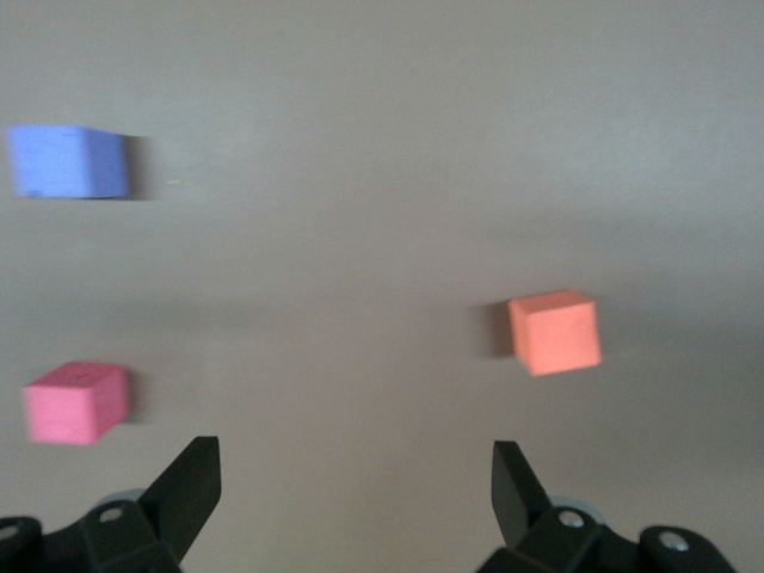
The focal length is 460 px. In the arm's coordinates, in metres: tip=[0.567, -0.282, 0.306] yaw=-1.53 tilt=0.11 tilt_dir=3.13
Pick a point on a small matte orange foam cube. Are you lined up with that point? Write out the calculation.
Small matte orange foam cube: at (555, 337)
Where the gripper would land: (377, 293)
Error right in the image ≈ 0.162 m
Error up in the image ≈ -0.032 m
Image right, in the arm's axes = (cos(yaw), sin(yaw)) = (cos(-1.53), sin(-1.53)) = (0.041, -0.999)
Image up, in the arm's axes = (-sin(yaw), cos(yaw)) = (0.999, 0.041)
Move = error right × image right + error up × image up = 0.162 × (0.041, -0.999) + (-0.032) × (0.999, 0.041) = (-0.025, -0.163) m
Goal = tip + move = (0.567, -0.282) + (-0.025, -0.163) = (0.542, -0.445) m
Length of the move = √((-0.025)² + (-0.163)²) = 0.165 m
Lined up (within 0.02 m)? 0.165 ≥ 0.02, so no
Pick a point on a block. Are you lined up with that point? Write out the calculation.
Block: at (78, 400)
Where the gripper would land: (377, 293)
Error right in the image ≈ -0.286 m
Error up in the image ≈ -0.088 m
Image right, in the arm's axes = (cos(yaw), sin(yaw)) = (cos(-1.53), sin(-1.53)) = (0.041, -0.999)
Image up, in the arm's axes = (-sin(yaw), cos(yaw)) = (0.999, 0.041)
Move = error right × image right + error up × image up = -0.286 × (0.041, -0.999) + (-0.088) × (0.999, 0.041) = (-0.100, 0.282) m
Goal = tip + move = (0.567, -0.282) + (-0.100, 0.282) = (0.467, 0.000) m
Length of the move = √((-0.100)² + 0.282²) = 0.299 m
Lined up (within 0.02 m)? 0.299 ≥ 0.02, so no
